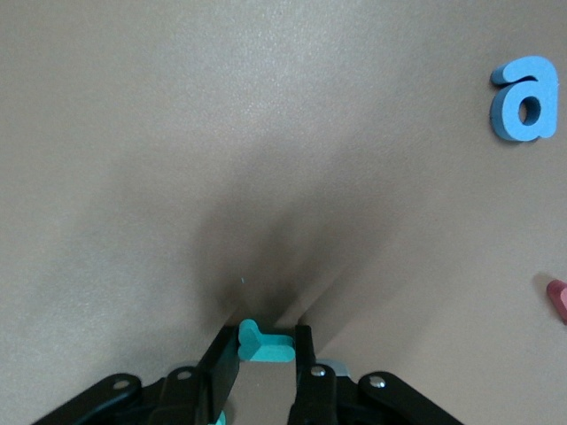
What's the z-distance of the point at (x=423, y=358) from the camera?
16.7cm.
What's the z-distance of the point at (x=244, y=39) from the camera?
13.4cm.
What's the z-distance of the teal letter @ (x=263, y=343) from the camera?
14.7cm.
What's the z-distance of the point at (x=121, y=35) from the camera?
13.0cm.
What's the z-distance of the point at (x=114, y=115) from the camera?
13.5cm.
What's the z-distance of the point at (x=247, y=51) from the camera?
13.5cm.
